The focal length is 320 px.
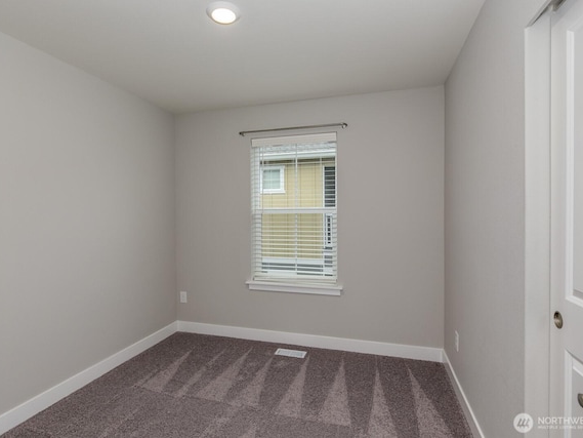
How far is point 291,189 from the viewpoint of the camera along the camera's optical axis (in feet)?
11.1

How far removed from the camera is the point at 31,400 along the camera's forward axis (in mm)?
2111

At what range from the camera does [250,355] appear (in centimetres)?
304

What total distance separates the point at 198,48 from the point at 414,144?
1986 mm

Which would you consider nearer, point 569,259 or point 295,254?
point 569,259

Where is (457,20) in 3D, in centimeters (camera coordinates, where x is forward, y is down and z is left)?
(195, -117, -98)

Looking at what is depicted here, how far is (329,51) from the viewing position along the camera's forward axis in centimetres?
230

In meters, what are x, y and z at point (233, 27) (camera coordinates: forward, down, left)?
(1.97, -1.17, 0.36)

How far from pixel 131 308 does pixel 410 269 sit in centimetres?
264

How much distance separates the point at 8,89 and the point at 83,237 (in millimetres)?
1110

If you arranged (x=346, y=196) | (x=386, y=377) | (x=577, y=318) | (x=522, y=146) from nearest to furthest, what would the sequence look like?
(x=577, y=318) → (x=522, y=146) → (x=386, y=377) → (x=346, y=196)

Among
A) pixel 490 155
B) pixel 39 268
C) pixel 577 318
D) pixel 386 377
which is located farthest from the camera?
pixel 386 377

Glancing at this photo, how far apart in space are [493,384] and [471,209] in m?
0.97

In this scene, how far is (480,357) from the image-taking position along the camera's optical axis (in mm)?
1907

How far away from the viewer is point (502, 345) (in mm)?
1552

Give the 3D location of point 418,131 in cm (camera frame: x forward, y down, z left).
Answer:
(298, -79, -115)

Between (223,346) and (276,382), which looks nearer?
(276,382)

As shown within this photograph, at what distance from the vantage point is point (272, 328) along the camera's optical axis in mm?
3399

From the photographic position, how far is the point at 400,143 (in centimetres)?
303

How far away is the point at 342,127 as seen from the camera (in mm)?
3157

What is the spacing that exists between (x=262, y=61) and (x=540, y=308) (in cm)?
223

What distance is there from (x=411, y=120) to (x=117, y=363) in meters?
3.43

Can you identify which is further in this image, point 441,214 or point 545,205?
point 441,214
